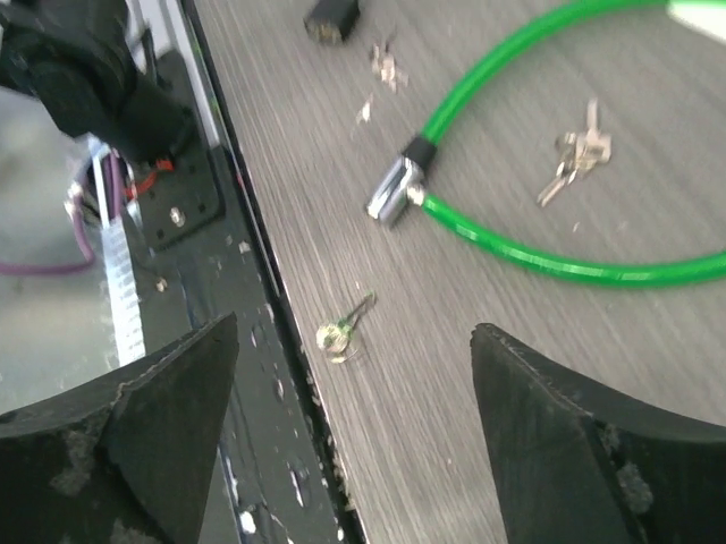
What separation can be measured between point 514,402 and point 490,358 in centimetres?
2.0

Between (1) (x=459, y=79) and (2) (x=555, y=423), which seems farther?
(1) (x=459, y=79)

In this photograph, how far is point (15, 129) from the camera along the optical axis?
1.692 feet

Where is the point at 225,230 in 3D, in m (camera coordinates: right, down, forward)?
(-0.101, -0.030, 0.360)

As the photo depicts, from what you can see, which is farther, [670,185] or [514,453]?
[670,185]

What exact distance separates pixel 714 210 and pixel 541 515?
0.228 meters

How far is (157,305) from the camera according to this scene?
35.8 centimetres

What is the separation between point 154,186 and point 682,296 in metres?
0.365

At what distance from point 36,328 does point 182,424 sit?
1.234 feet

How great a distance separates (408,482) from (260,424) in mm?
98

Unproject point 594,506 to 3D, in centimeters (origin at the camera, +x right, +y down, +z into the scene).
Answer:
(3.4, 3.4, 7.1)

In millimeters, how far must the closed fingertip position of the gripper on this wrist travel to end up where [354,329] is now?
152

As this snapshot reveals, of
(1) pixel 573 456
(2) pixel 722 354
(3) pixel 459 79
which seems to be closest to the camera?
(1) pixel 573 456

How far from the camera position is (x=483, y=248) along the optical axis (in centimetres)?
27.7

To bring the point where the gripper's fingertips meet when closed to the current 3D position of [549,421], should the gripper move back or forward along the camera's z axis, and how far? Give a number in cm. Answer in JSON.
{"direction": "back", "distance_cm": 6.2}

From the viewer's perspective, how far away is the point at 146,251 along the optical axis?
37.9cm

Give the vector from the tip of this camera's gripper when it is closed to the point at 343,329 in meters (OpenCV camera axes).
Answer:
(-0.008, 0.018, 0.154)

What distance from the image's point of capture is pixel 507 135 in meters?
0.305

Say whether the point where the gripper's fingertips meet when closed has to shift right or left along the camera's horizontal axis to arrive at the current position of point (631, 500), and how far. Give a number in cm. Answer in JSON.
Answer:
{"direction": "right", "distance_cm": 3.8}

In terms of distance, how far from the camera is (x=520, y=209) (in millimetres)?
286

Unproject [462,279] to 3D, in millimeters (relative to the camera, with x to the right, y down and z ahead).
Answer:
(57, 4, 285)

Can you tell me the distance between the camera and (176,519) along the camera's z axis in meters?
0.102

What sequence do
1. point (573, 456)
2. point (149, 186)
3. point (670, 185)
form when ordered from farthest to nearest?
point (149, 186) → point (670, 185) → point (573, 456)

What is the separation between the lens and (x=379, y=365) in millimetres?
287

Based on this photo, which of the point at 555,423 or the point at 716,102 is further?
the point at 716,102

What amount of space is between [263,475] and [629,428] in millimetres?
261

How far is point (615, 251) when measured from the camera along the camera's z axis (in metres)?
0.260
